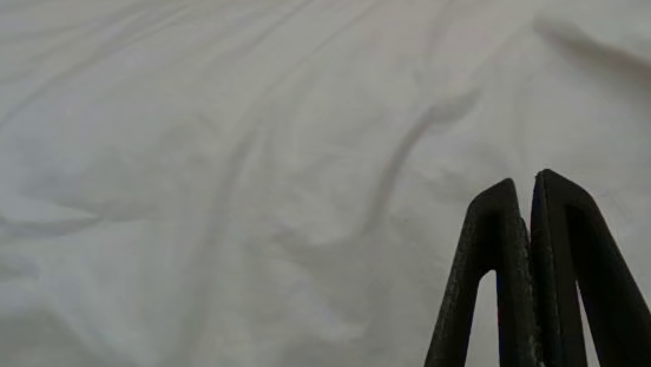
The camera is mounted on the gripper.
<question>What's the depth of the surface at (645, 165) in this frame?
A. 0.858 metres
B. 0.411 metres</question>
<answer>B</answer>
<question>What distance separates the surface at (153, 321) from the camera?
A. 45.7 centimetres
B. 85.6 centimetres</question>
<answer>A</answer>
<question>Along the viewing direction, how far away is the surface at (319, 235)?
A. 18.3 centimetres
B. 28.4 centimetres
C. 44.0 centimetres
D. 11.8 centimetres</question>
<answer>C</answer>
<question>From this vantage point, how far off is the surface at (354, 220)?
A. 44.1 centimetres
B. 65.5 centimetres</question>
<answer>A</answer>
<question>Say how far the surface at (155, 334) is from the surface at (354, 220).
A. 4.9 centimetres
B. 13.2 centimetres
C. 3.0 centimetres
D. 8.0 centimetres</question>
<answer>B</answer>
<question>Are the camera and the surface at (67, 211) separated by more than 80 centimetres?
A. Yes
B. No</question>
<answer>B</answer>
